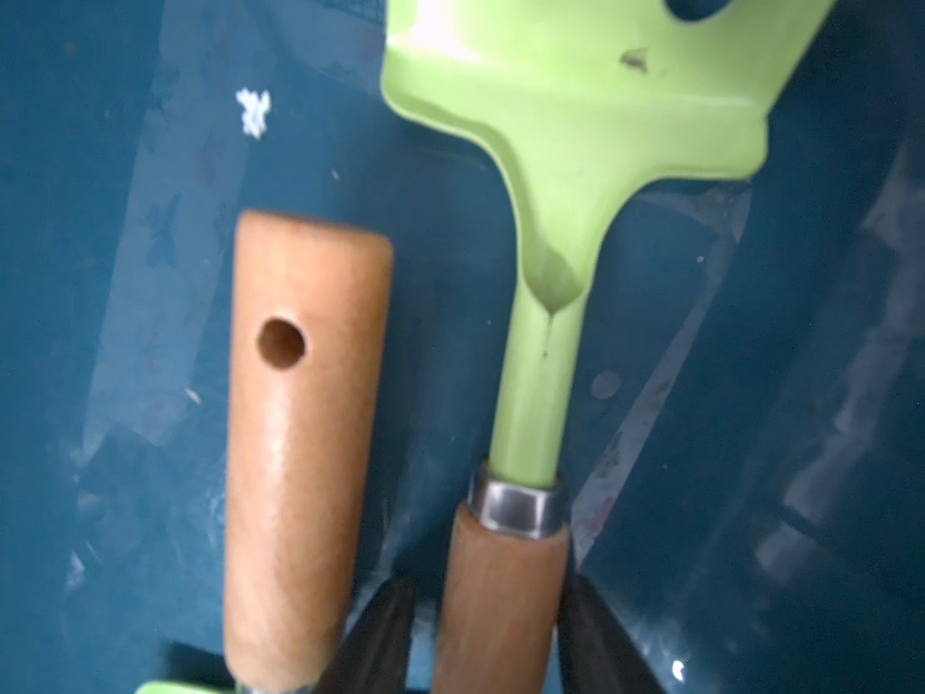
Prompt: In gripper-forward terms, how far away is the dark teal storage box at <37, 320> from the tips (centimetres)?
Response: Only counting the approach direction, the dark teal storage box at <37, 320> is forward of the fingertip plane by 1.7 centimetres.

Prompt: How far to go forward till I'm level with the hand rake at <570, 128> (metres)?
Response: Along the gripper's pointing direction, the hand rake at <570, 128> lies ahead of the fingertips by 0.021 metres.

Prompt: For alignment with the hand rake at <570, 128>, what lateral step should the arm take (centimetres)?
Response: Lining my fingers up with the hand rake at <570, 128> takes a sideways move of 1.6 centimetres right.

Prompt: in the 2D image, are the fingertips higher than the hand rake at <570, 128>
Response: No.

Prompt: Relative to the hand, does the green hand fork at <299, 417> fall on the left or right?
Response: Aligning the TCP with the green hand fork at <299, 417> requires a shift to the left.

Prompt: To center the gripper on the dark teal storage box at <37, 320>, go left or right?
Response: Relative to the end effector, the dark teal storage box at <37, 320> falls on the left.

